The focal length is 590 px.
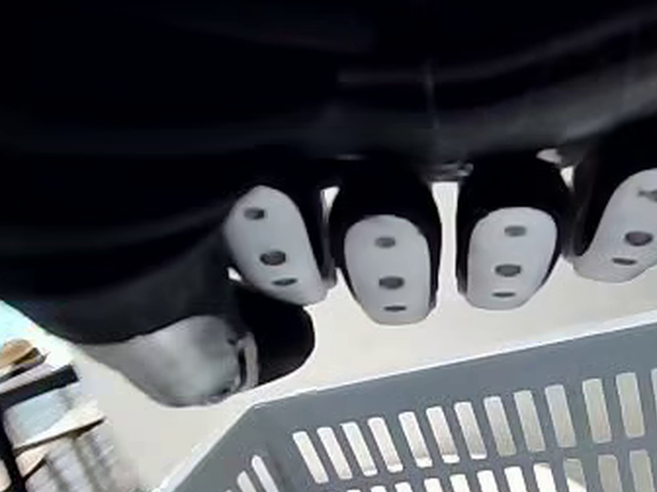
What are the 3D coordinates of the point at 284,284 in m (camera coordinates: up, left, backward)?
(-0.006, 0.006, -0.086)

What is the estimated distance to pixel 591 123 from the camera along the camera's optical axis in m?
0.07

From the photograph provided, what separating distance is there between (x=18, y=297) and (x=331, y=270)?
3.8 cm

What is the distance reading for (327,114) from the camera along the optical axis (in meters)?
0.07

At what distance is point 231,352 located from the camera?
0.09 m

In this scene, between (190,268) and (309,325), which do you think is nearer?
(190,268)

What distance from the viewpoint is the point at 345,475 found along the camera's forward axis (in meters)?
0.34

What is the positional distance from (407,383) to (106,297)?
22.3cm

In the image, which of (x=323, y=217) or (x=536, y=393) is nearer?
(x=323, y=217)

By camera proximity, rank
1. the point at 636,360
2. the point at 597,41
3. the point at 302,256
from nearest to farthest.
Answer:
the point at 597,41 < the point at 302,256 < the point at 636,360

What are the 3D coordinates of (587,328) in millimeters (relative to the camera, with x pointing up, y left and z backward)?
(-36, -115, -248)

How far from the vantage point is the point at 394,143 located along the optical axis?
0.07 m

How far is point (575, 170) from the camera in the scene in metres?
0.08

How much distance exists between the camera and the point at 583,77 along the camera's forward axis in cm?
6.2

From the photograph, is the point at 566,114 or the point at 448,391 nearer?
the point at 566,114

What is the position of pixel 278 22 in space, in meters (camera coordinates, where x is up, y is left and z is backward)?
(0.021, 0.004, -0.060)

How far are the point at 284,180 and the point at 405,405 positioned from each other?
229mm

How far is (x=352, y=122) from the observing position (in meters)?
0.07

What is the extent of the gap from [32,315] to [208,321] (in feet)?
0.07

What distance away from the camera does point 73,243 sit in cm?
6.7

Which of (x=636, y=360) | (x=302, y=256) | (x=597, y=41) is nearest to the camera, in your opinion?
(x=597, y=41)

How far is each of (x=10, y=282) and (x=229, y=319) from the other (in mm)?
28

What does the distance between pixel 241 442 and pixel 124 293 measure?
0.799ft
